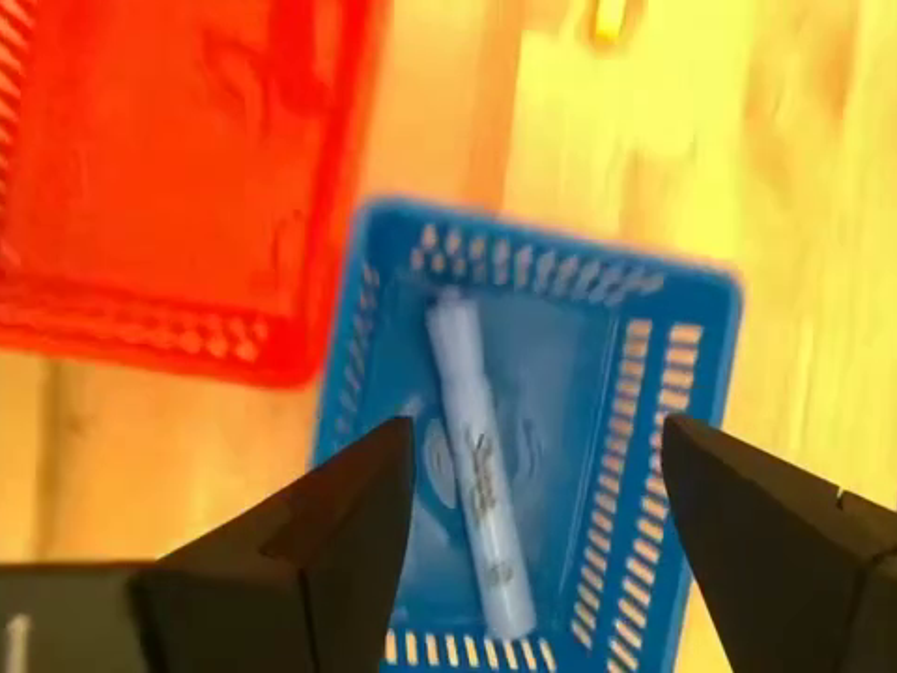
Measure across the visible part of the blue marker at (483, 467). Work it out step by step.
True size ≈ 1.6 cm
Endpoints: (457, 472), (502, 464)
Size in pixels = √((502 - 457)² + (472 - 464)²) = 46 px
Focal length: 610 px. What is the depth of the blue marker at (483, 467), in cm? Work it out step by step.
Depth = focal length · true size / size in pixels = 610 · 1.6 / 46 = 21.2 cm
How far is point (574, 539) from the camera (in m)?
0.226
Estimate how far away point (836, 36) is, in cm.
24.9
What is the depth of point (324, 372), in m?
0.153
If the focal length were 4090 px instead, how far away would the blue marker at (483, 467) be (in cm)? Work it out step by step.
Depth = focal length · true size / size in pixels = 4090 · 1.6 / 46 = 142.3 cm
